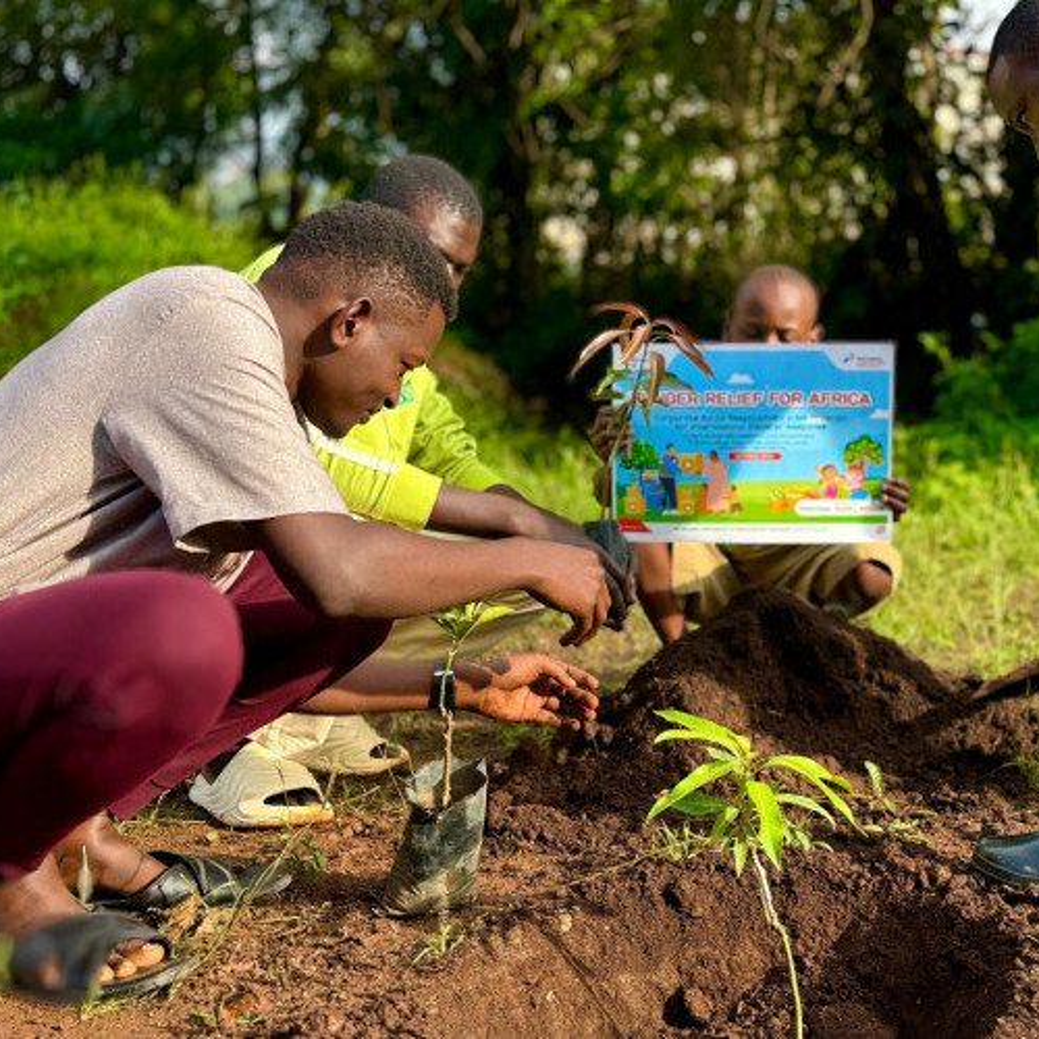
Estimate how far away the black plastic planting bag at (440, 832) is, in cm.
248.4
